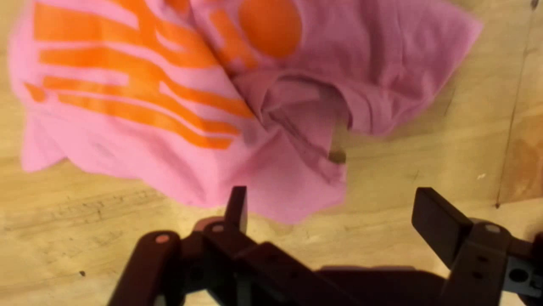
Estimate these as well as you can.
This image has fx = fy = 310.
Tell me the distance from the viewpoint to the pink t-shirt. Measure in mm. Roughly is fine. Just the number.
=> 193
